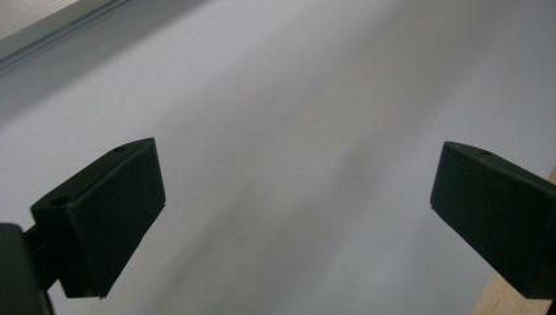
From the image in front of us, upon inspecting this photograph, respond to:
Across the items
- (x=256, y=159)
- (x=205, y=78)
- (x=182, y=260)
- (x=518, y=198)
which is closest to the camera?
(x=518, y=198)

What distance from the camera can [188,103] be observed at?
16.0cm

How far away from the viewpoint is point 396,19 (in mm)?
196

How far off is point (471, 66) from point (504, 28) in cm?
4.9

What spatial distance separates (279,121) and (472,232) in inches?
4.00

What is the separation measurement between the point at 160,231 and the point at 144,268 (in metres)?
0.016

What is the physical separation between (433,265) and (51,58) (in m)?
0.239

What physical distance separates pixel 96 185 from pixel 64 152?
10.7 centimetres

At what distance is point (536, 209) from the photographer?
2.51 inches

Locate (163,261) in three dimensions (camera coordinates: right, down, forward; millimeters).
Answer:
(-49, 44, 121)

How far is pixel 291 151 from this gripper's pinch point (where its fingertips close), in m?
0.036

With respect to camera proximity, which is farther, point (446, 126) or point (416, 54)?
point (416, 54)

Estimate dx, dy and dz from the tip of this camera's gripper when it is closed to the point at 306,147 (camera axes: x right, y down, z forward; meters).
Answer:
(0.005, -0.007, 0.036)

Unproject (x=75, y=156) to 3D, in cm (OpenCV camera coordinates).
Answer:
(-10.3, 0.0, 14.4)

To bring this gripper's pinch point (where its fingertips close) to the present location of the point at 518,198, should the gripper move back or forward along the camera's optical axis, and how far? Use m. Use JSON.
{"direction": "back", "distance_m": 0.044}

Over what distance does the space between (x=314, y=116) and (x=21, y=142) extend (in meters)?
0.155

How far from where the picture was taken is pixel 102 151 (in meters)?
0.145

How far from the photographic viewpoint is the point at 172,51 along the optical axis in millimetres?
179

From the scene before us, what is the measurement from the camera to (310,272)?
4.71 inches

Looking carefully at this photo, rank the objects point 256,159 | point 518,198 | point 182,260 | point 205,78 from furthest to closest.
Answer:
point 205,78
point 256,159
point 182,260
point 518,198

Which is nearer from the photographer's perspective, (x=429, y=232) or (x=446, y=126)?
(x=429, y=232)

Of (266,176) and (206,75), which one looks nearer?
(266,176)

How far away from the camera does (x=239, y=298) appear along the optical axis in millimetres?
115

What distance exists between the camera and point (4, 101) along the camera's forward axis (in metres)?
0.159

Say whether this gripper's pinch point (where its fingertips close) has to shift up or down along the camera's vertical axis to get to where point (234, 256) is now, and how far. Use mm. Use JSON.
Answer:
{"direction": "down", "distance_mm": 41}

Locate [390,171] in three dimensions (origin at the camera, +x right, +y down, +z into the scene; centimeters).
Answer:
(5.6, 0.7, 14.2)

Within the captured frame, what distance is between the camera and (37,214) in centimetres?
5.7
